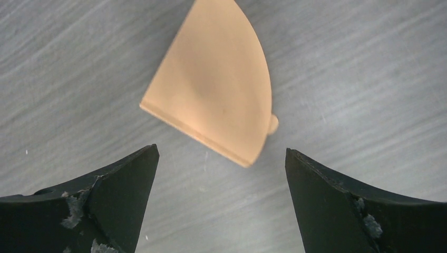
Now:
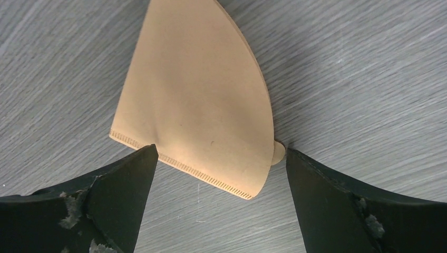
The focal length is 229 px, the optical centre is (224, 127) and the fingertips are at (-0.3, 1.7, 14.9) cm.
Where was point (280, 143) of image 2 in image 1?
[275, 116]
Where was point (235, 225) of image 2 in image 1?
[234, 194]
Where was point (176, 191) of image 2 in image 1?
[186, 159]
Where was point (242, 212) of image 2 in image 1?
[240, 179]
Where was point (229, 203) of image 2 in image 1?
[230, 170]
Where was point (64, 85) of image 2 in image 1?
[111, 59]
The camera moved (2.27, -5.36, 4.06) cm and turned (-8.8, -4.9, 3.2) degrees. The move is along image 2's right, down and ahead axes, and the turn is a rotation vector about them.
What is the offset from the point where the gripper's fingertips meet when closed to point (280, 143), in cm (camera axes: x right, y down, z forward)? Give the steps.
Same point in image 1: (275, 116)
Lens distortion: small
Corrected for the turn = (275, 116) rotated by (8.8, 4.9, -3.2) degrees = (296, 76)
Shift in y = 76 - 143 = -67 px
Pixels from centre = 76 - 127 = -51 px
Depth = (focal length · move down - pixels from centre · move ahead) / shift = (229 · (-5.36) - (-51) · 4.06) / (-67) = (-1227.44 - (-207.06)) / (-67) = -1020.38 / (-67) = 15.2 cm
Right of the camera = (x - centre x) · depth / focal length = (280 - 224) · 15.2 / 229 = 3.7 cm
Down from the camera = (y - centre y) · depth / focal length = (143 - 127) · 15.2 / 229 = 1.1 cm
From the fingertips = (right, down, depth) - fingertips = (3.7, 1.1, 15.2) - (-0.3, 1.7, 14.9) = (4.0, -0.6, 0.3) cm
Is that point where the fingertips would close? maybe
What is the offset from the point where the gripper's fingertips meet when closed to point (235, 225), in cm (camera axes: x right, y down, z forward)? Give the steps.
Same point in image 1: (234, 194)
Lens distortion: small
Corrected for the turn = (234, 194) rotated by (8.8, 4.9, -3.2) degrees = (256, 156)
Shift in y = 156 - 225 = -69 px
Pixels from centre = 156 - 127 = 29 px
Depth = (focal length · move down - pixels from centre · move ahead) / shift = (229 · (-5.36) - 29 · 4.06) / (-69) = (-1227.44 - 117.74) / (-69) = -1345.18 / (-69) = 19.5 cm
Right of the camera = (x - centre x) · depth / focal length = (235 - 224) · 19.5 / 229 = 0.9 cm
Down from the camera = (y - centre y) · depth / focal length = (225 - 127) · 19.5 / 229 = 8.3 cm
From the fingertips = (right, down, depth) - fingertips = (0.9, 8.3, 19.5) - (-0.3, 1.7, 14.9) = (1.2, 6.6, 4.6) cm
Is that point where the fingertips would close? no
